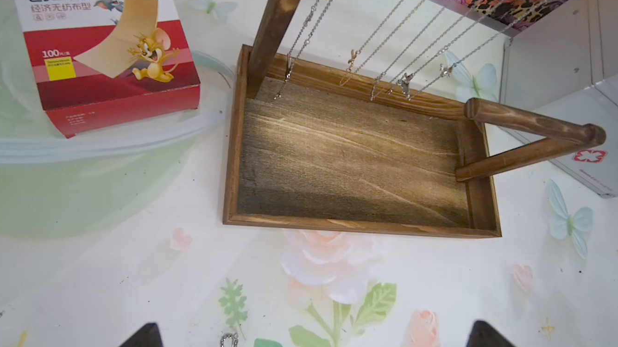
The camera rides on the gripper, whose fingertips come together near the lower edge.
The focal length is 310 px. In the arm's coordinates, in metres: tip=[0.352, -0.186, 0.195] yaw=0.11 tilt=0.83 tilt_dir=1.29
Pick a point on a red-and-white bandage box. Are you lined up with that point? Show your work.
Red-and-white bandage box: at (100, 36)
Spot straight below the gripper: (234, 291)
Error right in the image ≈ -0.114 m
Error up in the image ≈ 0.173 m
Image right, in the arm's axes = (cos(yaw), sin(yaw)) = (cos(0.11), sin(0.11)) = (0.994, 0.110)
Image up, in the arm's axes = (-sin(yaw), cos(yaw)) = (-0.110, 0.994)
Move = error right · image right + error up · image up = -0.114 · (0.994, 0.110) + 0.173 · (-0.110, 0.994) = (-0.132, 0.159) m
Target = tip + move = (0.352, -0.186) + (-0.132, 0.159) = (0.220, -0.027) m
Length of the move = √((-0.132)² + 0.159²) = 0.207 m
Lined up (within 0.02 m)? 0.207 ≥ 0.02, so no
